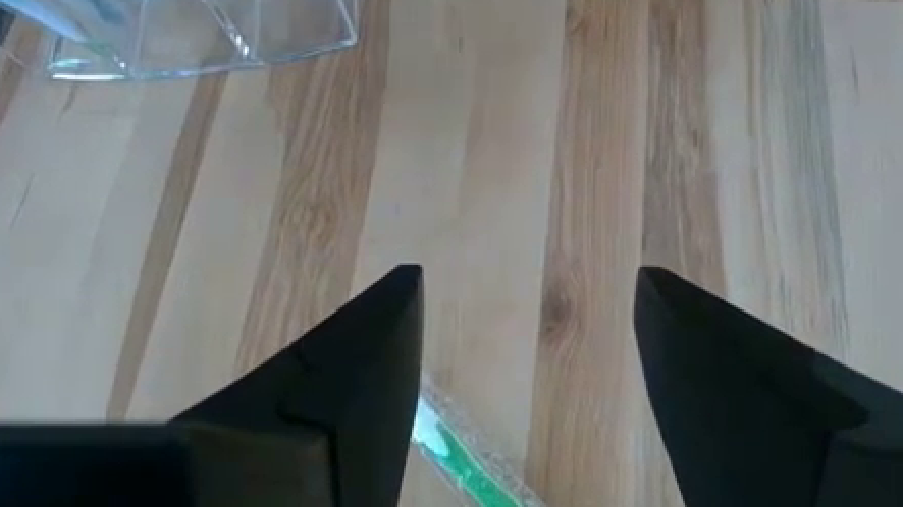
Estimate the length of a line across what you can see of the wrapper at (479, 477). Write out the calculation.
Physical span ≈ 2.2 cm
Endpoints: (461, 493), (503, 457)
Span in the image = √((503 - 461)² + (493 - 457)²) = 55 px
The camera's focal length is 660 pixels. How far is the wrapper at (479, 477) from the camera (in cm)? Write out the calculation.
Depth = focal length · physical span / span in the image = 660 · 2.2 / 55 = 26.4 cm
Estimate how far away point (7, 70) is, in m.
0.370
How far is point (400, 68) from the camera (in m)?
0.349
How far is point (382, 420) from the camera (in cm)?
7.7
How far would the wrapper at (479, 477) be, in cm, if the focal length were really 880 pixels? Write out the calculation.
Depth = focal length · physical span / span in the image = 880 · 2.2 / 55 = 35.2 cm
